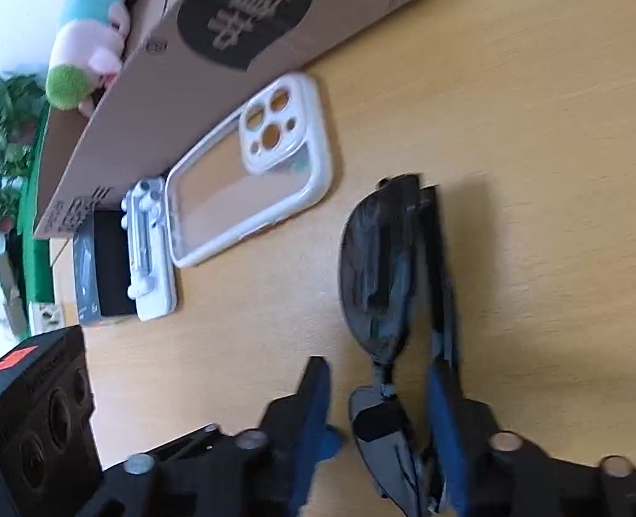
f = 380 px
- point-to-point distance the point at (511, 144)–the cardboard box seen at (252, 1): 11.3cm
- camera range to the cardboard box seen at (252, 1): 12.0cm
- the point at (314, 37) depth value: 15.0cm
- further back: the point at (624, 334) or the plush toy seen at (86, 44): The plush toy seen at (86, 44)
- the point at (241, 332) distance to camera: 21.5cm
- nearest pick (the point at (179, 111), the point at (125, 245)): The point at (179, 111)
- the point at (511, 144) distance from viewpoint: 11.9cm
